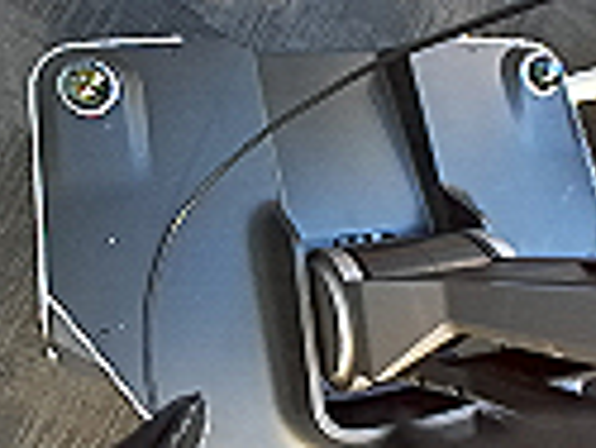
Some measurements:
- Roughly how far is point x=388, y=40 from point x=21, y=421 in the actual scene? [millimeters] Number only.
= 916
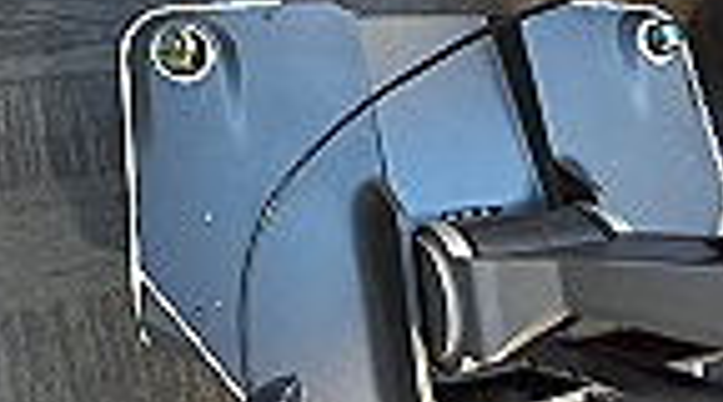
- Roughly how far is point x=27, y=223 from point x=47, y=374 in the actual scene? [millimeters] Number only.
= 211
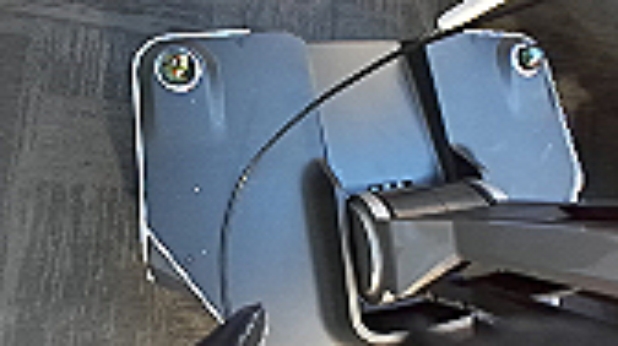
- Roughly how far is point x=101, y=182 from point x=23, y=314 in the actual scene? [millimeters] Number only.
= 274
